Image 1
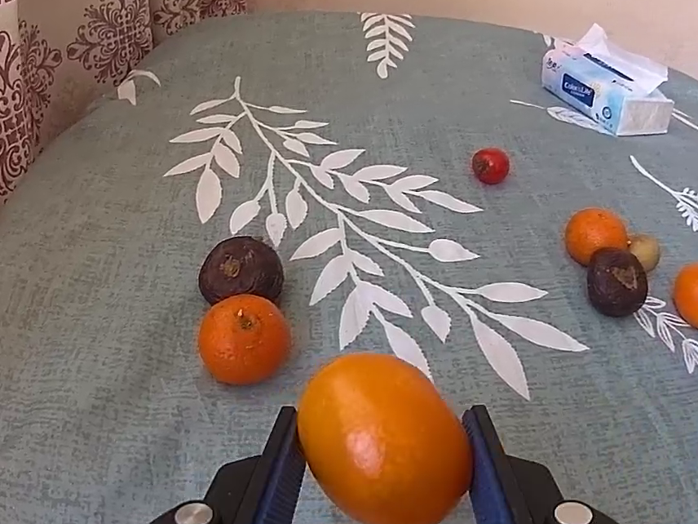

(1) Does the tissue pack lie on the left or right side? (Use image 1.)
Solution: right
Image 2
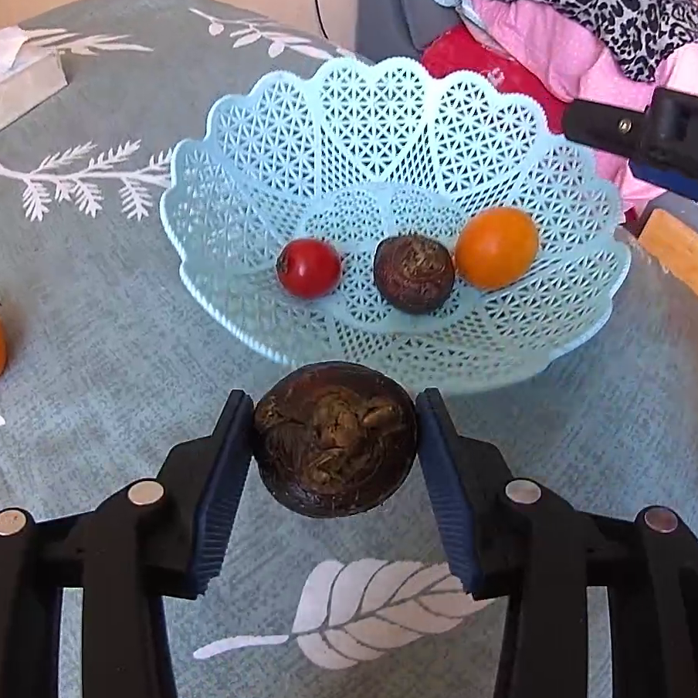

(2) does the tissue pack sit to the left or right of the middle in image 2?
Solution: left
